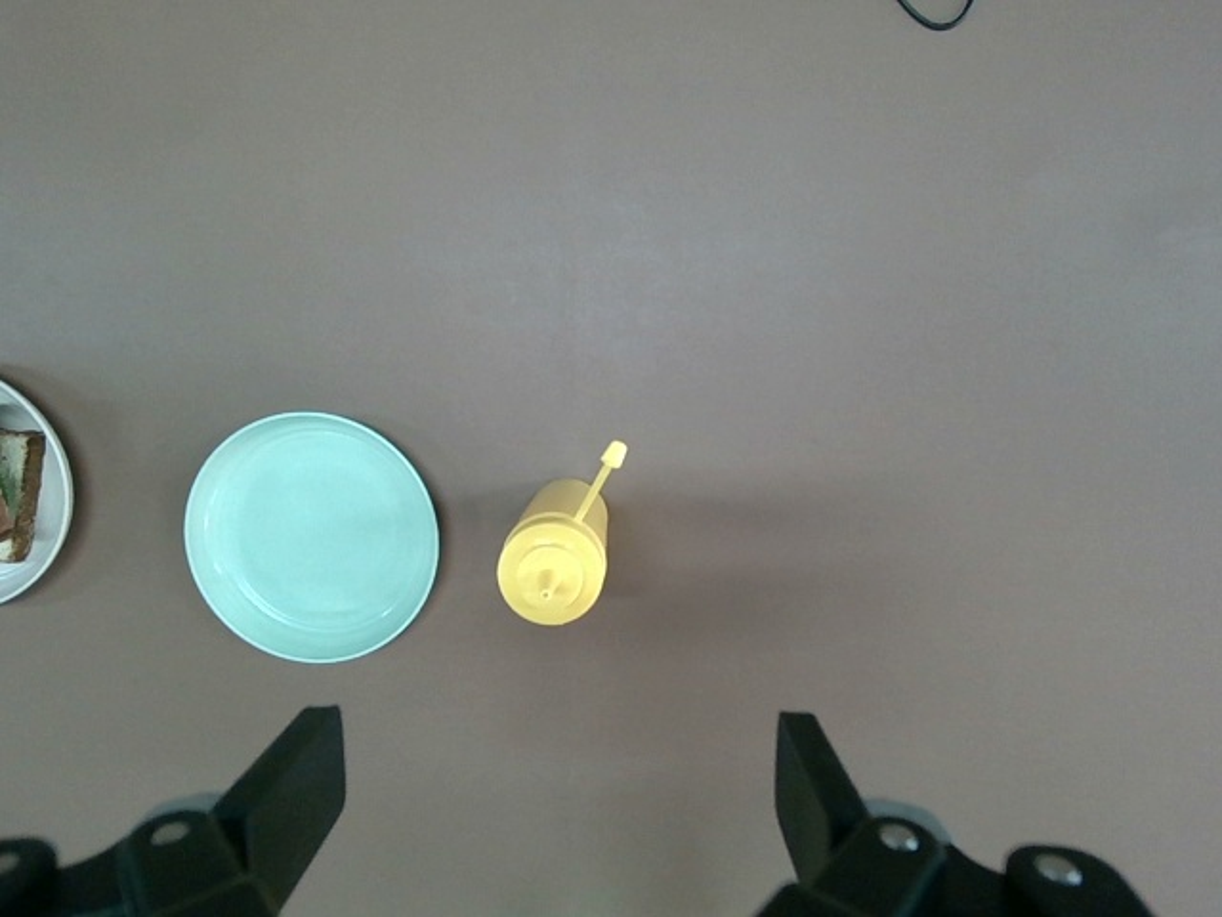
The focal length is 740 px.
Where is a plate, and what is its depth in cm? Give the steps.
Location: (312, 520)
Opposite edges: (186, 537), (438, 537)
Span in the image = 438 − 186 = 252 px
True span ≈ 19.6 cm
Depth = focal length × true span / span in the image = 740 × 19.6 / 252 = 57.6 cm
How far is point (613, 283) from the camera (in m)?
0.565
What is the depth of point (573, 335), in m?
0.571
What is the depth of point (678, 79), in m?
0.546
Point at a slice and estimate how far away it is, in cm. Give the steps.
Location: (23, 449)
Opposite edges: (22, 432), (22, 560)
Span in the image = 560 − 432 = 128 px
True span ≈ 10.4 cm
Depth = focal length × true span / span in the image = 740 × 10.4 / 128 = 60.1 cm
